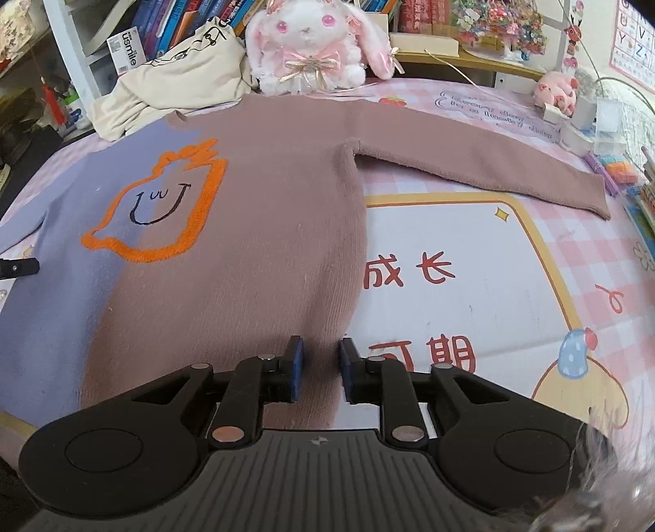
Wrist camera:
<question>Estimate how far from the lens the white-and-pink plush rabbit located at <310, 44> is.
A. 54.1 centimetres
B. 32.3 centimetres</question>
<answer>B</answer>
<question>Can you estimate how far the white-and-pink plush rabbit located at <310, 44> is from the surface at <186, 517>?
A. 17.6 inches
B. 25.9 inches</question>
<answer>A</answer>
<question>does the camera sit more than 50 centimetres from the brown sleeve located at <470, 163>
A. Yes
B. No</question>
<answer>B</answer>
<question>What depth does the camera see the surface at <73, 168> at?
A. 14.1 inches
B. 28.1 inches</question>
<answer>A</answer>
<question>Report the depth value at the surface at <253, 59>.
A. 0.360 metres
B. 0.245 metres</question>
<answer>A</answer>
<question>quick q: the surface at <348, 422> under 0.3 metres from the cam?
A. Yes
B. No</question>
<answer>A</answer>
